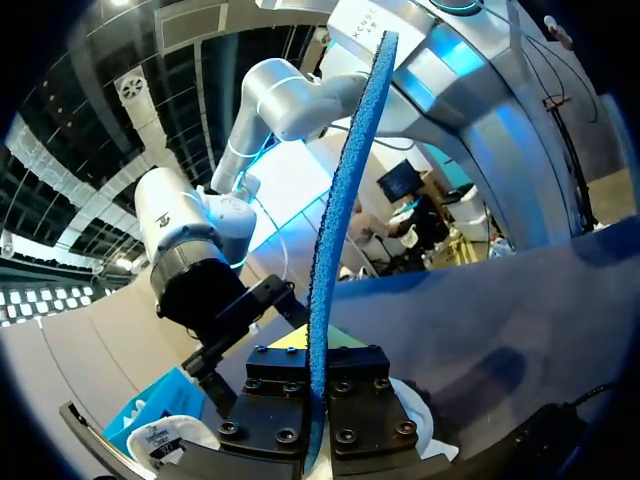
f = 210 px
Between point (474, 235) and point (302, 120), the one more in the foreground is point (302, 120).
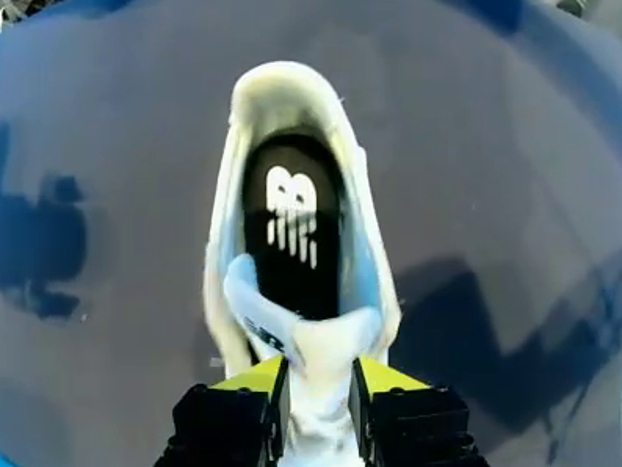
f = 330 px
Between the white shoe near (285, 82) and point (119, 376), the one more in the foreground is the white shoe near (285, 82).
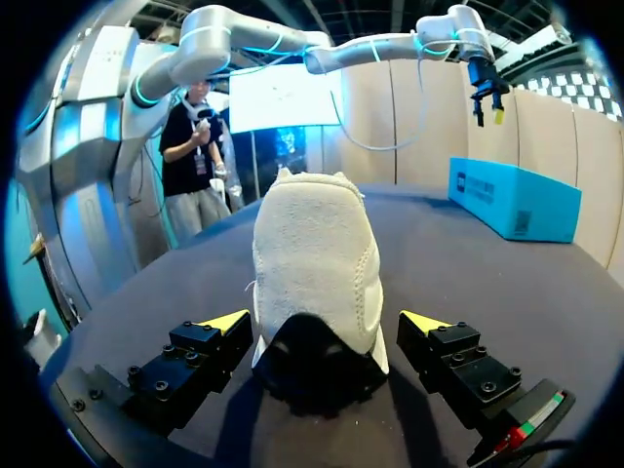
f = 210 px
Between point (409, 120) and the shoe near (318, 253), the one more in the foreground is the shoe near (318, 253).
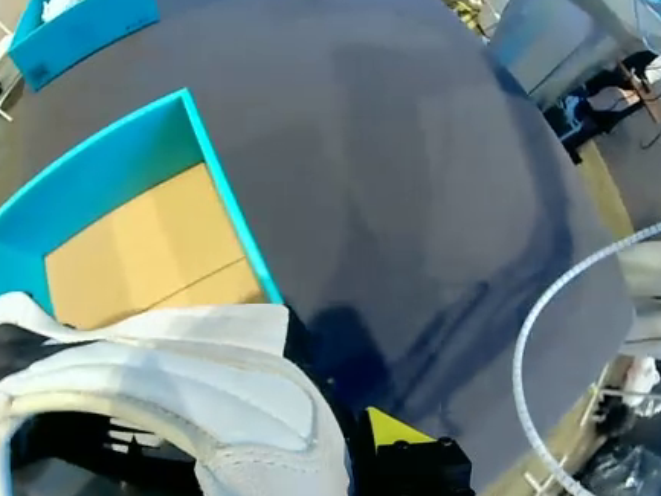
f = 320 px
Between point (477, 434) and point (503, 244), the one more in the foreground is point (477, 434).
